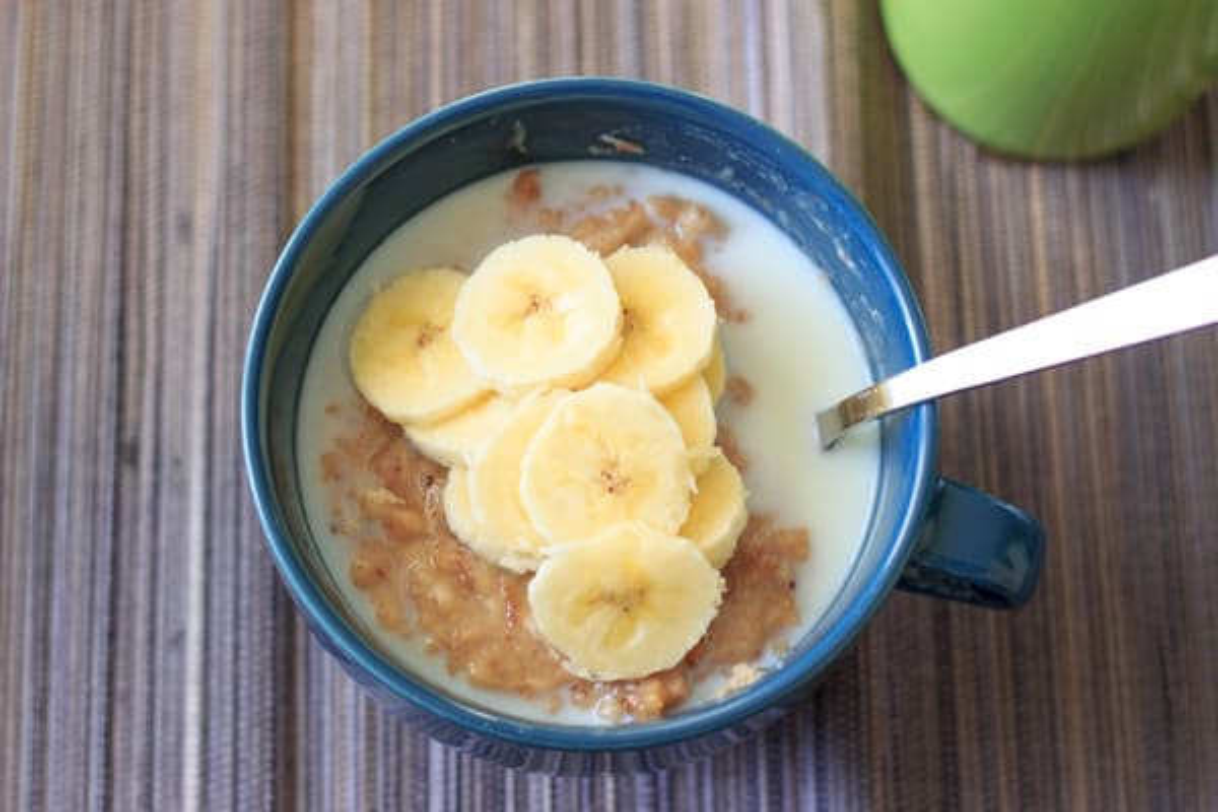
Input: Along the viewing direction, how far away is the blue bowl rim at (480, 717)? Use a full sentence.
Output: The depth at the blue bowl rim at (480, 717) is 0.391 m.
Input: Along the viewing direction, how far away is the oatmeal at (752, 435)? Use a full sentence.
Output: The depth at the oatmeal at (752, 435) is 0.434 m.
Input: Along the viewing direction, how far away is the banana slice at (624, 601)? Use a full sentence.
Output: The depth at the banana slice at (624, 601) is 0.408 m.
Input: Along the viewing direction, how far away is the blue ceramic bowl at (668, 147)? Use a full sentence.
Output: The depth at the blue ceramic bowl at (668, 147) is 0.443 m.
